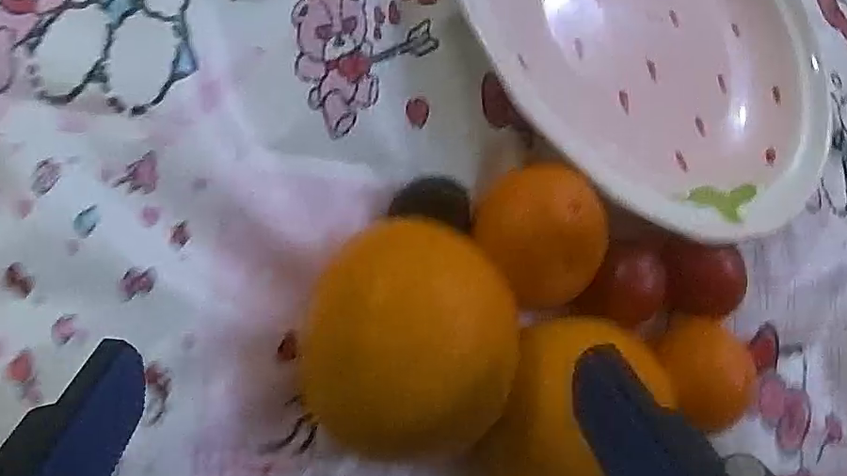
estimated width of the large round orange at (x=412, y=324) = 52 mm.
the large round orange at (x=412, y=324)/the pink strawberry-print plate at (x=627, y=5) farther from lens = The pink strawberry-print plate.
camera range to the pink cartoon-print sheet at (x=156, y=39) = 168 mm.
